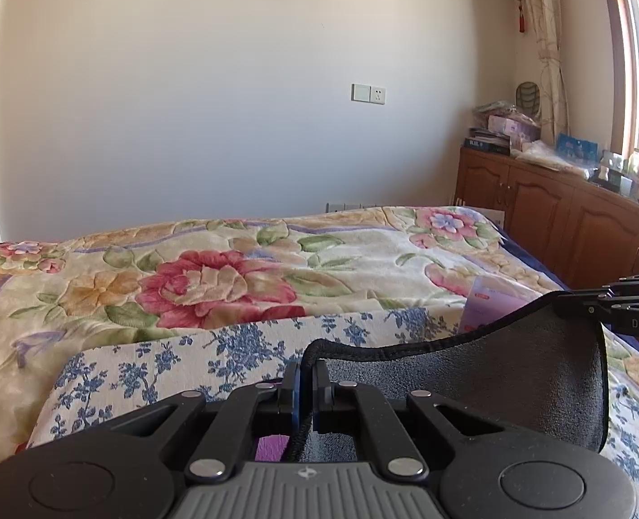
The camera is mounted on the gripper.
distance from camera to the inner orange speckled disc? Not in this picture.
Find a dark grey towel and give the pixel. x=486, y=385
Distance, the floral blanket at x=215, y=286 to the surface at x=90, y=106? 1216 mm.
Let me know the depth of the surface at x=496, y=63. 1490 mm.
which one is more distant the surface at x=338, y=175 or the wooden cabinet The surface at x=338, y=175.
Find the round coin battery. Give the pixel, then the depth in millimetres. Not in view.
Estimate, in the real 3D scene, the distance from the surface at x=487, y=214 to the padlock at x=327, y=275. Can't see any padlock.
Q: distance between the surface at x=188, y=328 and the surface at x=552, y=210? 1359 mm.
